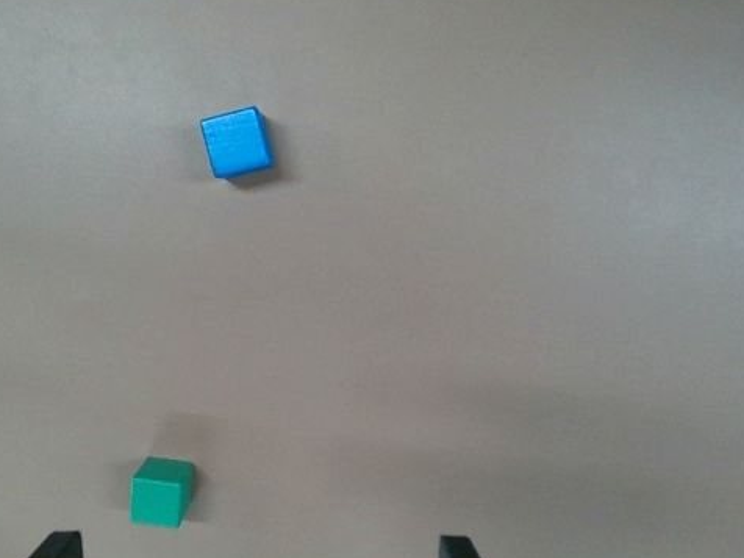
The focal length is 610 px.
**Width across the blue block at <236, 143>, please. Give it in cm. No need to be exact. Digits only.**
5

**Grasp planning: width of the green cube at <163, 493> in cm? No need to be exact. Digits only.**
6

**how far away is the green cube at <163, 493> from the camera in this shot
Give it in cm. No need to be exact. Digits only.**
55

